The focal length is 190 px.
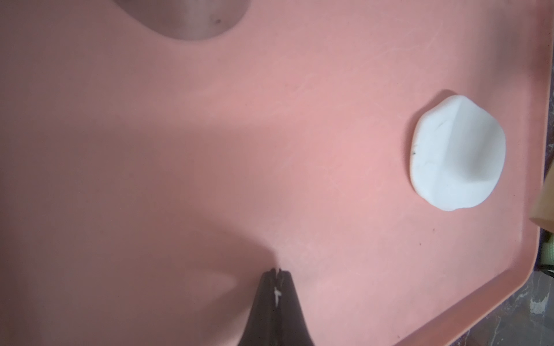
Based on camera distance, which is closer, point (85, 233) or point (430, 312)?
point (85, 233)

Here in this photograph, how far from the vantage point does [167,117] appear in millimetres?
75

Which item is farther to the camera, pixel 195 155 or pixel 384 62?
pixel 384 62

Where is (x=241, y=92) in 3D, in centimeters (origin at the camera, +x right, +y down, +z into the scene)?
(-1.5, -3.2, 8.4)

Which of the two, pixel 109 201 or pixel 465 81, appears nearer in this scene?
pixel 109 201

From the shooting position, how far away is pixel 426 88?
12.7 centimetres

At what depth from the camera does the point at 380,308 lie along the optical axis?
0.429ft

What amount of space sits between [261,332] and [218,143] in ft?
0.21

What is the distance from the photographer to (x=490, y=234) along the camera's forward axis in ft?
0.59

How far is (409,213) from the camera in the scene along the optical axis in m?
0.13

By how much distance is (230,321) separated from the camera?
0.300 ft

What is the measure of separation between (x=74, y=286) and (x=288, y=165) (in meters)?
0.09

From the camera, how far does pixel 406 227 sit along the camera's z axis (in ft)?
0.43

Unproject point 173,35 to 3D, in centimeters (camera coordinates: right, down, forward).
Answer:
(-3.8, -4.8, 7.2)

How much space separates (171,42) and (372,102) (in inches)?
4.02

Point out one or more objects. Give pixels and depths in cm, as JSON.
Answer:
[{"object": "dough", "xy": [455, 153], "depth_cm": 13.6}]

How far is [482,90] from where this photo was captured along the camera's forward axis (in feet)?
0.50

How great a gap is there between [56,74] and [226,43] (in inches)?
2.25
